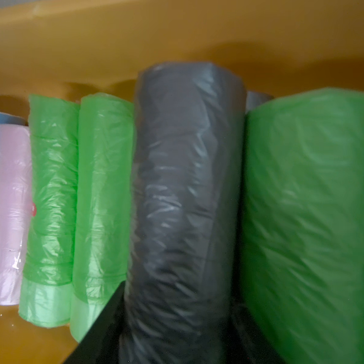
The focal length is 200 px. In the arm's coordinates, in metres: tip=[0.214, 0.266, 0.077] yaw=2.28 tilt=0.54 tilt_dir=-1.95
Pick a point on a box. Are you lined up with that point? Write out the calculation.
Box: at (170, 32)
Where the gripper would land: (175, 297)
Offset right in the image ≈ -0.005 m
Offset up in the image ≈ 0.122 m
Image right, in the arm's axes = (cos(yaw), sin(yaw)) = (cos(2.28), sin(2.28)) = (-0.651, 0.759)
Image up, in the arm's axes = (-sin(yaw), cos(yaw)) = (-0.759, -0.651)
Move = offset right × image right + offset up × image up = -0.005 × (-0.651, 0.759) + 0.122 × (-0.759, -0.651) = (-0.089, -0.083) m
Goal = tip + move = (0.214, 0.266) + (-0.089, -0.083) = (0.125, 0.183) m
Length of the move = √((-0.089)² + (-0.083)²) = 0.122 m
Lined up (within 0.02 m)? 0.122 ≥ 0.02, so no
